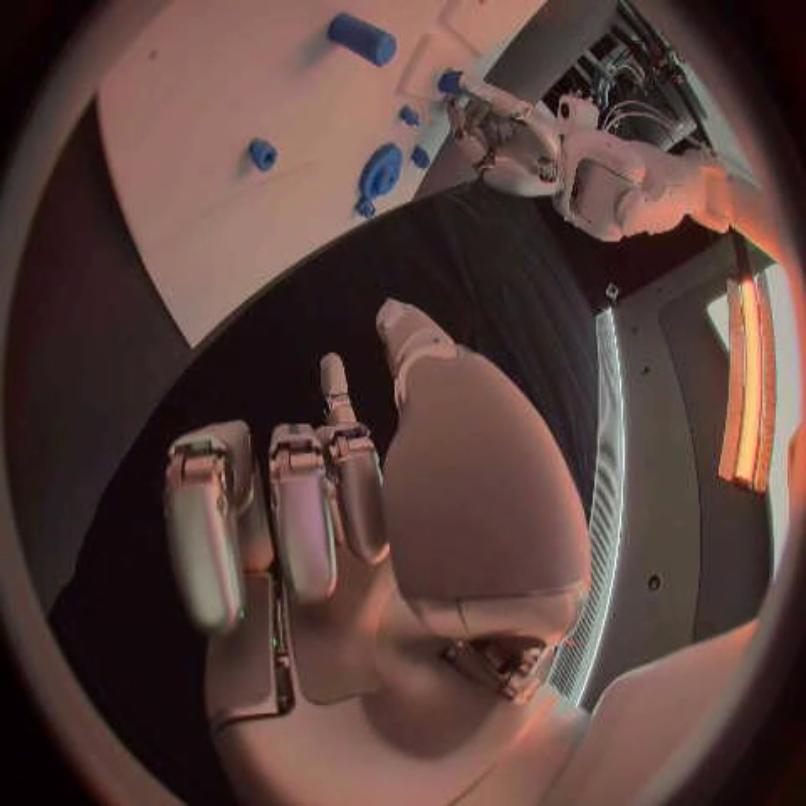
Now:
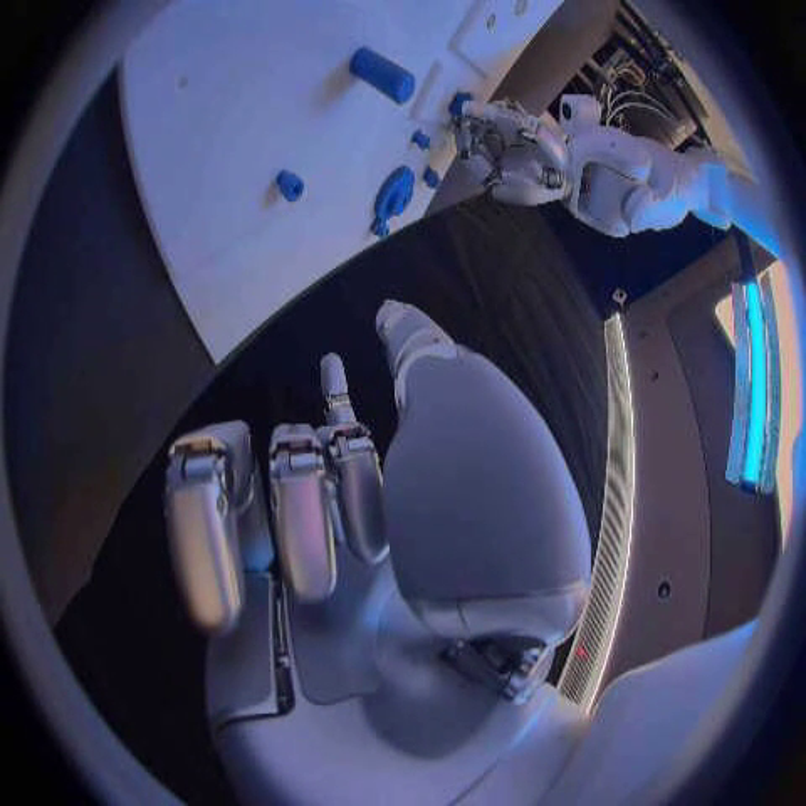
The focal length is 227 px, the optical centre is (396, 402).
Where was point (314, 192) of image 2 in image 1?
[289, 162]
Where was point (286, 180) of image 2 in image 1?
[258, 148]
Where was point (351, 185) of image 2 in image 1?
[333, 159]
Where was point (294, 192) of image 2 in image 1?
[267, 161]
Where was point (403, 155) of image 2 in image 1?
[390, 131]
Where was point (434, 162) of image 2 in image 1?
[423, 141]
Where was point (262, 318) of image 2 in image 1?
[240, 299]
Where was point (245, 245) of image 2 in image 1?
[217, 220]
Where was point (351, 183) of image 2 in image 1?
[333, 157]
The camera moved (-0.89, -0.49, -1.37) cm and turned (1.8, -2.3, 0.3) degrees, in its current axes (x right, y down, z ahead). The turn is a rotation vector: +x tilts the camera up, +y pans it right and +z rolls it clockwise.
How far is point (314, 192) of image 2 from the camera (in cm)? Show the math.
Match in image 1: (289, 162)
Lens distortion: too large to triangulate
Estimated depth ≈ 14.5 cm
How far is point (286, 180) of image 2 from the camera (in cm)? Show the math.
Match in image 1: (258, 148)
Lens distortion: too large to triangulate
Estimated depth ≈ 10.5 cm
